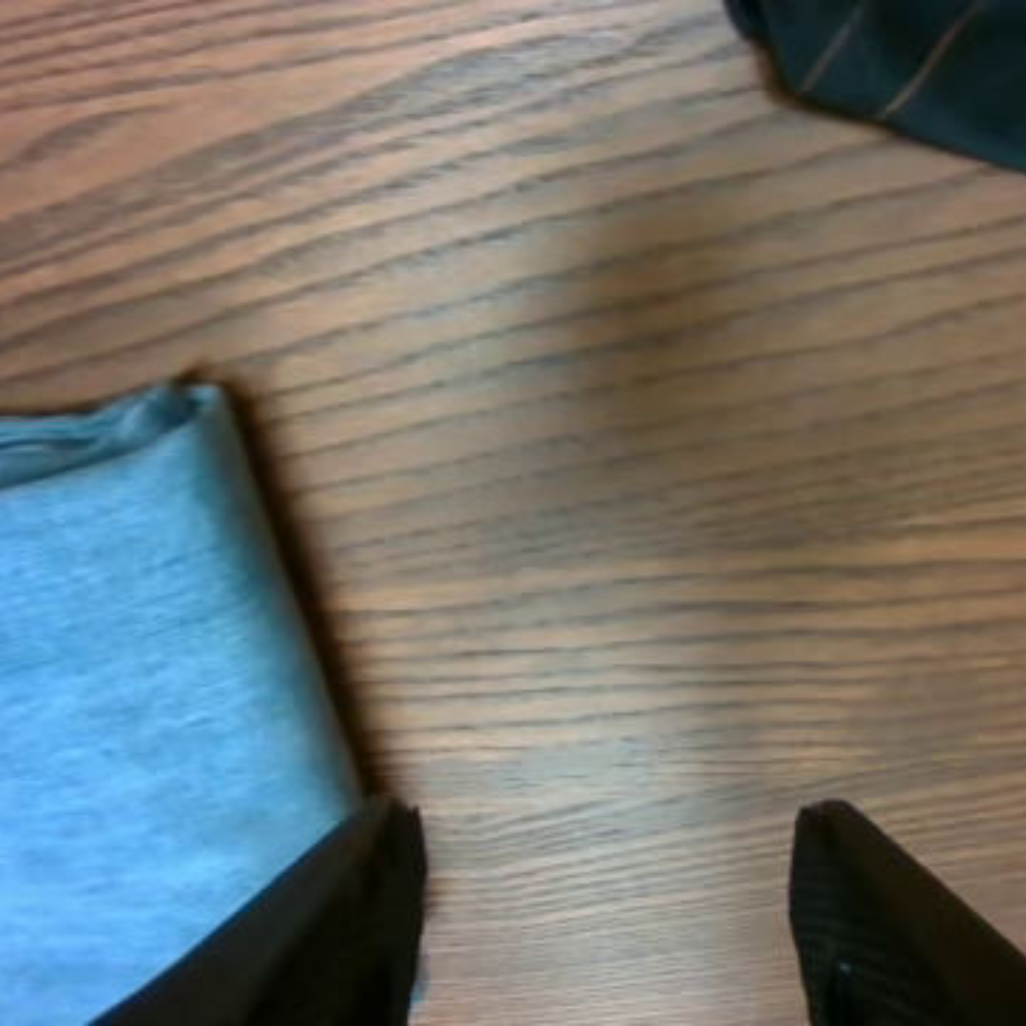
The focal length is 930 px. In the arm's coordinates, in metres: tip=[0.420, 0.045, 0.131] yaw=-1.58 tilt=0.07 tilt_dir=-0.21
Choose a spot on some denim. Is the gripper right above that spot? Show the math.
Denim: at (27, 765)
Spot straight below the gripper: (600, 451)
Gap right in the image: about -0.160 m
Gap up in the image: about -0.092 m
Image right, in the arm's axes = (cos(yaw), sin(yaw)) = (cos(-1.58), sin(-1.58)) = (-0.009, -1.000)
Image up, in the arm's axes = (-sin(yaw), cos(yaw)) = (1.000, -0.009)
Move = gap right * image right + gap up * image up = -0.160 * (-0.009, -1.000) + (-0.092) * (1.000, -0.009) = (-0.091, 0.161) m
New position = tip + move = (0.420, 0.045) + (-0.091, 0.161) = (0.329, 0.206) m
Length of the move = sqrt((-0.091)^2 + 0.161^2) = 0.185 m
Lined up (within 0.02 m)? 0.185 >= 0.02, so no
